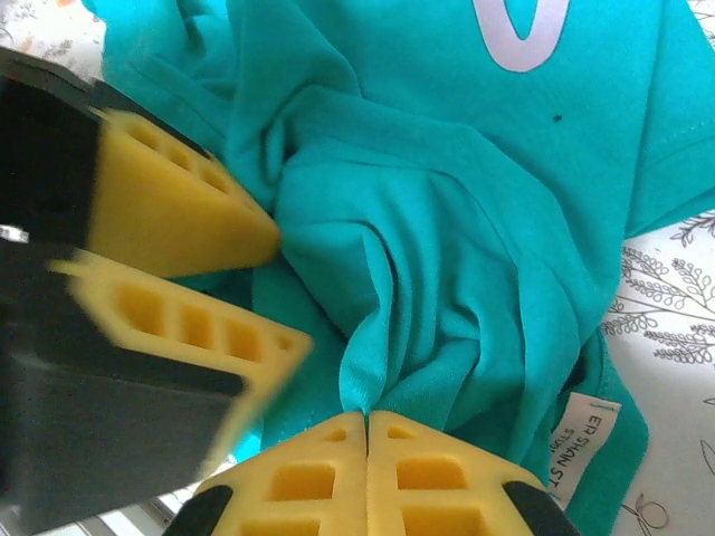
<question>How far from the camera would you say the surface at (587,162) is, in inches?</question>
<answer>Close to 5.7 inches.</answer>
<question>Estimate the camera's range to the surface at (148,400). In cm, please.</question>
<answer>7.1 centimeters, roughly.</answer>
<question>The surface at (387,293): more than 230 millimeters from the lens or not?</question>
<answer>nope</answer>
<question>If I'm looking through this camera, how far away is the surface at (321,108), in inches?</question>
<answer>Close to 6.0 inches.</answer>
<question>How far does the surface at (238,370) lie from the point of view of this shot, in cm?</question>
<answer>Roughly 8.6 centimeters from the viewpoint.</answer>
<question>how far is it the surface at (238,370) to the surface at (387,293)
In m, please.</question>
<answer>It's about 0.042 meters.</answer>
